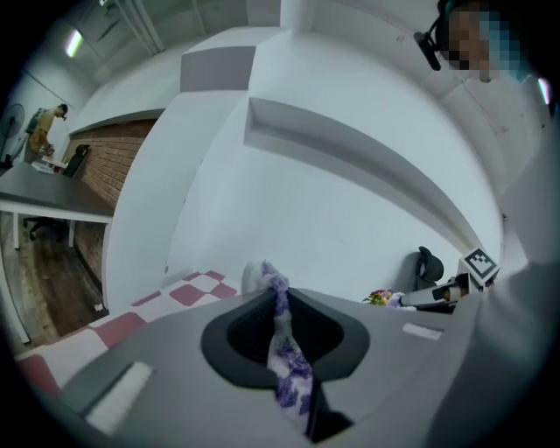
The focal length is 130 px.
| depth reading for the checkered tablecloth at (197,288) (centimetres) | 32.0 |
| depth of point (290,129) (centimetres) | 53.5 |
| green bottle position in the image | No green bottle visible |
